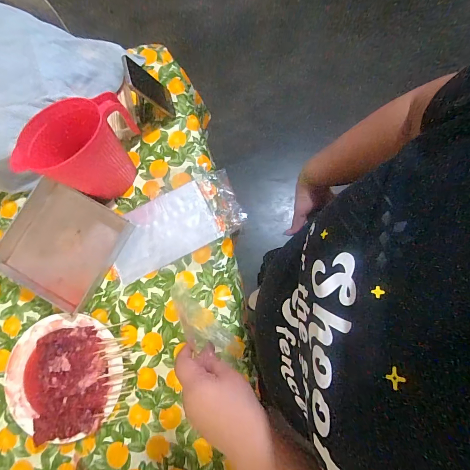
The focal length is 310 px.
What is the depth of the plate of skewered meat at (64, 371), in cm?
65.5
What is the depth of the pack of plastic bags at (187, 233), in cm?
72.6
